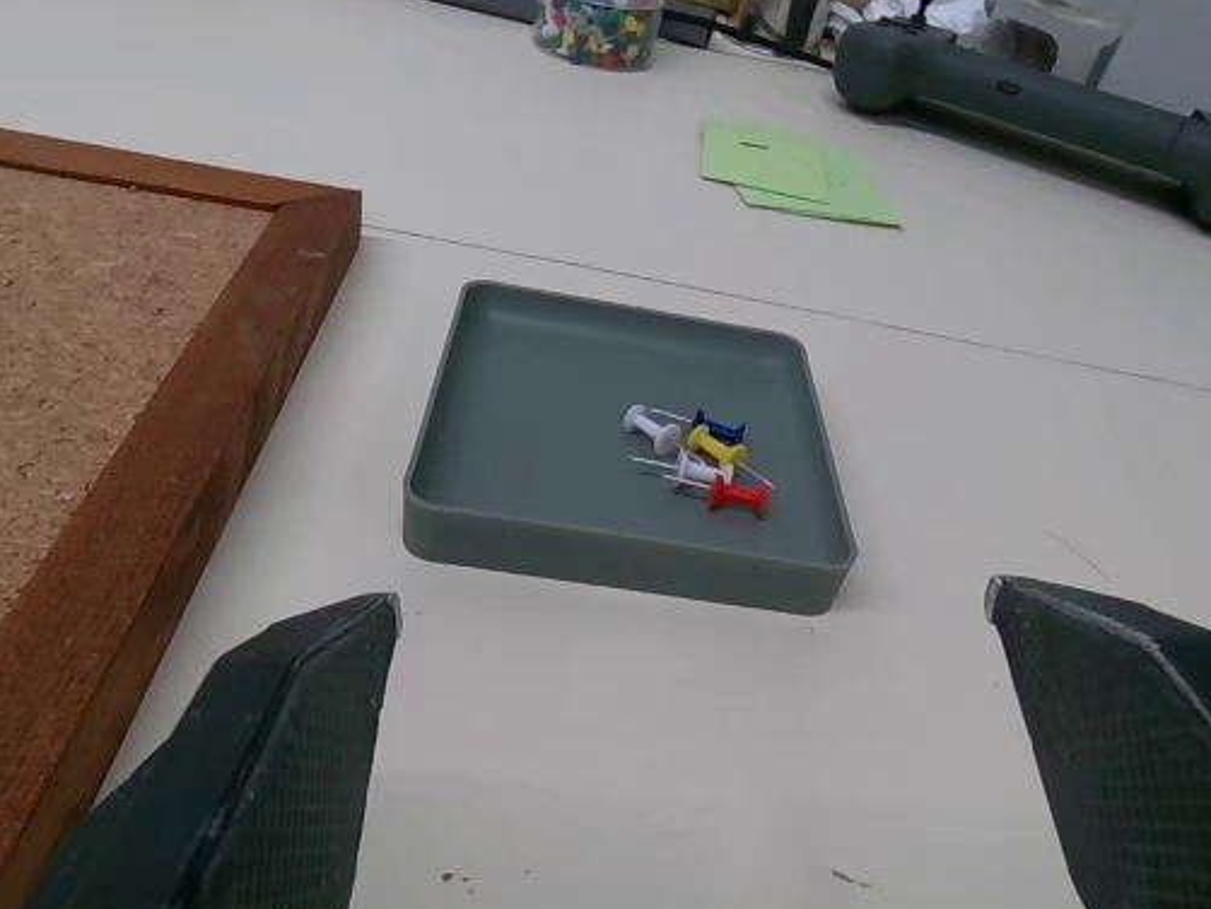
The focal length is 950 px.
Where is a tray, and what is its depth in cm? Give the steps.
Location: (495, 444)
Endpoints: (425, 416), (838, 477)
Size in the image = sqrt((838 - 425)^2 + (477 - 416)^2) = 417 px
True size ≈ 9.3 cm
Depth = focal length * true size / size in the image = 950 * 9.3 / 417 = 21.2 cm
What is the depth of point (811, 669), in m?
0.184
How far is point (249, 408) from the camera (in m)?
0.184
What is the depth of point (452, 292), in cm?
26.3
